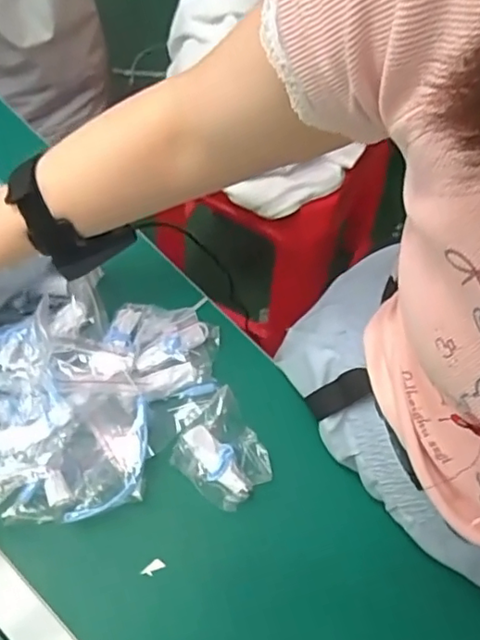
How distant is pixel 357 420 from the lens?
438 mm

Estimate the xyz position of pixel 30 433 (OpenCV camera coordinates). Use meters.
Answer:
(-0.183, 0.107, 0.487)

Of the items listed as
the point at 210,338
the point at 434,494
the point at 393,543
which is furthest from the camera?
the point at 210,338

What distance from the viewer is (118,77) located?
1.661 m

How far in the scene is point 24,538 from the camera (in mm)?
458

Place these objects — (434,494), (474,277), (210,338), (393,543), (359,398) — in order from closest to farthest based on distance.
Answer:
(474,277), (434,494), (359,398), (393,543), (210,338)

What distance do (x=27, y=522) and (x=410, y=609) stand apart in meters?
0.340

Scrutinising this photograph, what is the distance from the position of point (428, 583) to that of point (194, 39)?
75.8cm

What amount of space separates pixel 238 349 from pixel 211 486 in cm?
13.8

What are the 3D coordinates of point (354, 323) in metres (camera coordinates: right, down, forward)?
(0.087, 0.012, 0.449)

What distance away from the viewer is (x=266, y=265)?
4.644ft

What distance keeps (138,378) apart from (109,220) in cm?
14.9

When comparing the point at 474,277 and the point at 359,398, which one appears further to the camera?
the point at 359,398

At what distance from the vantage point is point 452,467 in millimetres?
331

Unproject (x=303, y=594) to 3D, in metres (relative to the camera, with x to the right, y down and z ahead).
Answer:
(0.057, 0.245, 0.463)

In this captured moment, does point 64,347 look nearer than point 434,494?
No

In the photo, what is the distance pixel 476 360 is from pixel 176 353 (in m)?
0.339

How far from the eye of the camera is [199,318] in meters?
0.558

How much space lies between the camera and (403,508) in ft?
1.431

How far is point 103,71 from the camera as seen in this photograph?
1.390m

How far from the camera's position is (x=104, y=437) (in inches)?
19.15

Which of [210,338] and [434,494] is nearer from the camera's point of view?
[434,494]

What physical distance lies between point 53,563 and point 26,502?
58 millimetres
